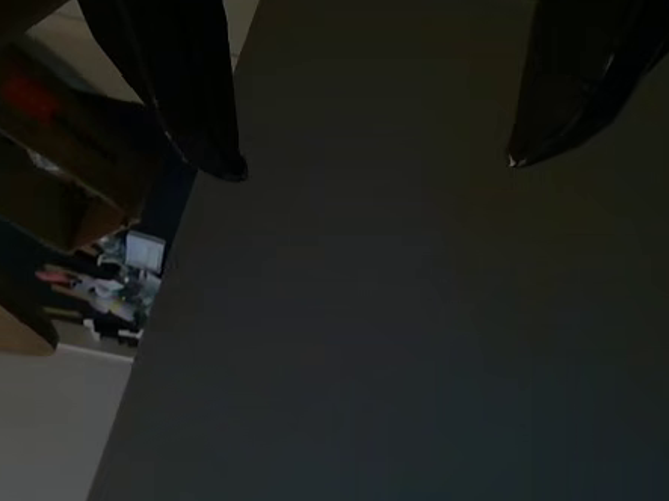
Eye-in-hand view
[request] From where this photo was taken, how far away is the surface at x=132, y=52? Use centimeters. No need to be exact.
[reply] I'd estimate 7 cm.
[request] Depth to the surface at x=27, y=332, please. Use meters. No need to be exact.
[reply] Somewhere near 0.52 m.
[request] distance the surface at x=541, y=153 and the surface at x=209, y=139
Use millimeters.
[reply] 55 mm or so.
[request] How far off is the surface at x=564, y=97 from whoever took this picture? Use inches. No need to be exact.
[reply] I'd say 3 in.
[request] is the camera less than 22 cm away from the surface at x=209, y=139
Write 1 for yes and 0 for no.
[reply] 1
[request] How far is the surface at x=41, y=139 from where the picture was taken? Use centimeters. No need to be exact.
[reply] About 118 cm from the camera.
